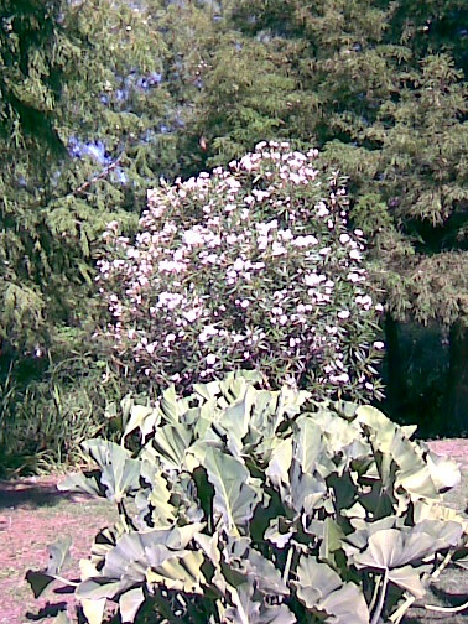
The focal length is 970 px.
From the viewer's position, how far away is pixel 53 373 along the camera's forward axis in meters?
10.7

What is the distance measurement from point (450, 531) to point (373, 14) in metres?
8.05

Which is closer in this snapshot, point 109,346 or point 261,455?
point 261,455

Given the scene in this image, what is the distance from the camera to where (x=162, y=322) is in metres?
9.18

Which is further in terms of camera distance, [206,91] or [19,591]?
[206,91]

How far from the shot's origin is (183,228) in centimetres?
1005

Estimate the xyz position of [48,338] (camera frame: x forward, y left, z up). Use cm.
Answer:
(1069, 203, -29)

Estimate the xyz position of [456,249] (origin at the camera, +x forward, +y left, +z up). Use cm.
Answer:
(1060, -243, 68)

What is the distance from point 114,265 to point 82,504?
9.44 feet

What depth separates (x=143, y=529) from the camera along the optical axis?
150 inches

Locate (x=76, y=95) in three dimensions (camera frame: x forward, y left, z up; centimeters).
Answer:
(583, 95, 130)

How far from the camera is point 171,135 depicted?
46.8ft

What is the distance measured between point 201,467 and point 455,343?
28.5 ft

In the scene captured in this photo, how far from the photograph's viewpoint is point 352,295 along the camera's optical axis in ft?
30.7

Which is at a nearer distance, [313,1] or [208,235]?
[208,235]

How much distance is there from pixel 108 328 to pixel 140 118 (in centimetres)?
505

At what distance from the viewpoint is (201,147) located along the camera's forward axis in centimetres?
1321

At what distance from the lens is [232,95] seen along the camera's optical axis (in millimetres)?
11045

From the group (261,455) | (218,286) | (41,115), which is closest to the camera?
(261,455)

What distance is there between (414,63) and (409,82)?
215 millimetres

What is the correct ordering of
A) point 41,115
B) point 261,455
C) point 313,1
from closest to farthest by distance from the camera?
point 261,455 < point 41,115 < point 313,1

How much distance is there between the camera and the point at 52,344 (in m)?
10.8

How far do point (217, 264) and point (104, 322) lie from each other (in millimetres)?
2147
